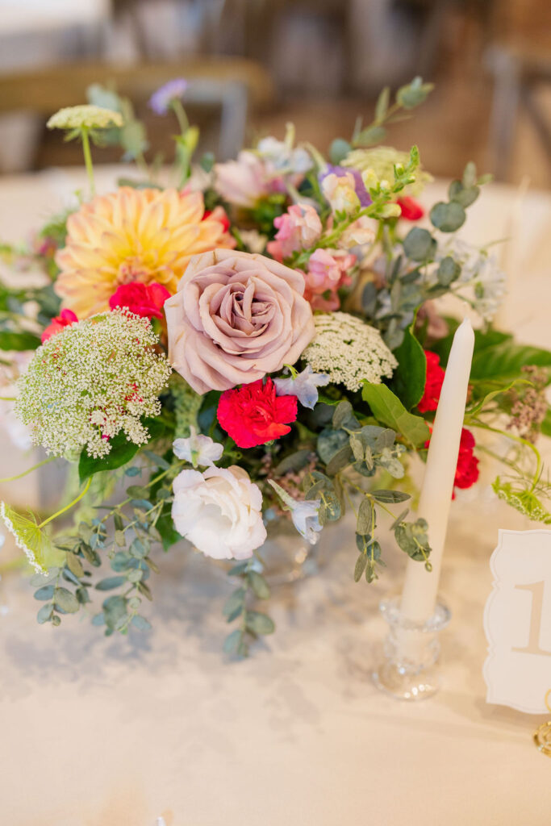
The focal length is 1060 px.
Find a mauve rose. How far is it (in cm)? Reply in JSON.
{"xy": [235, 319], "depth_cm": 66.8}
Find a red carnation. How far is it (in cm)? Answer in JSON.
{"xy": [255, 413], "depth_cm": 66.1}
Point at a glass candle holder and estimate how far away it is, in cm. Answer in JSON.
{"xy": [410, 653], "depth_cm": 74.9}
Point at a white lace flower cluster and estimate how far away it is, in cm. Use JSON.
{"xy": [93, 385], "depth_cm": 65.4}
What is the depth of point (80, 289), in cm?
76.3
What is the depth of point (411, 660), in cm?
75.1
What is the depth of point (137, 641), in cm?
78.7
